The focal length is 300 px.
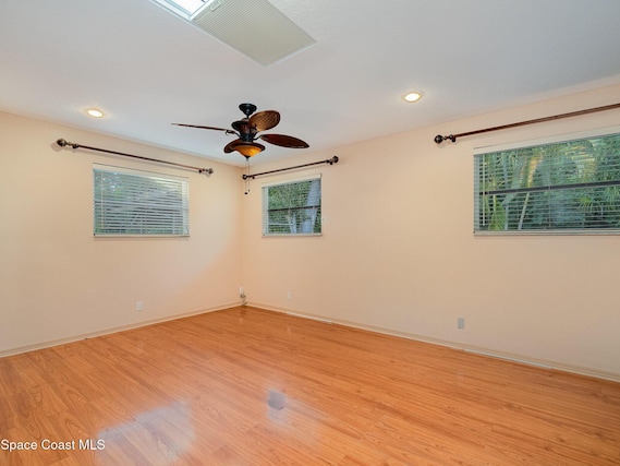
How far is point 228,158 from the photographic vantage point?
514cm

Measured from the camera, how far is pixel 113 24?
1.88 metres

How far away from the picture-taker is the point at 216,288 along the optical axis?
206 inches

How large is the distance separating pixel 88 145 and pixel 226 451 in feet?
12.8

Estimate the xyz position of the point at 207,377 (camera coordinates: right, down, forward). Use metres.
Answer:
(-0.94, 1.31, 2.69)

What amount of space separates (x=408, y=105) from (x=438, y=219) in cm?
136

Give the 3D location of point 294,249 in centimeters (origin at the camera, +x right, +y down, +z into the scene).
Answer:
(-26, 27, 494)

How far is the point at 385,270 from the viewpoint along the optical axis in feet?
13.1

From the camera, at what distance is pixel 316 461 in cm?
167

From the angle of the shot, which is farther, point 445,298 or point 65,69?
point 445,298

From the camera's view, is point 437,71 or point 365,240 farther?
point 365,240

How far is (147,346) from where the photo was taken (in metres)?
3.43

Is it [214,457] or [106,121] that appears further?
[106,121]

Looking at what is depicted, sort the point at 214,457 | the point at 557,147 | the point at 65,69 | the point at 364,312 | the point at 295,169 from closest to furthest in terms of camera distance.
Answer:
the point at 214,457, the point at 65,69, the point at 557,147, the point at 364,312, the point at 295,169

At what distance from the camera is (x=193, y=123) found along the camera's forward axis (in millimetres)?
3496

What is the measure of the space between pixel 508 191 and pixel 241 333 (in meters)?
3.60

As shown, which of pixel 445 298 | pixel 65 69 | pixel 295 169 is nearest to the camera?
pixel 65 69

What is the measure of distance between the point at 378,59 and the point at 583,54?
152cm

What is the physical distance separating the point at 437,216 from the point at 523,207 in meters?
0.83

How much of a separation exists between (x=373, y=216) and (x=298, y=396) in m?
2.51

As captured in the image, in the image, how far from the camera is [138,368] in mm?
2839

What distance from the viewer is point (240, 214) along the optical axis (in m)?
5.69

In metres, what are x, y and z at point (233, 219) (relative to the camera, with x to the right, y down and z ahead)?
(-1.45, -0.25, 5.57)
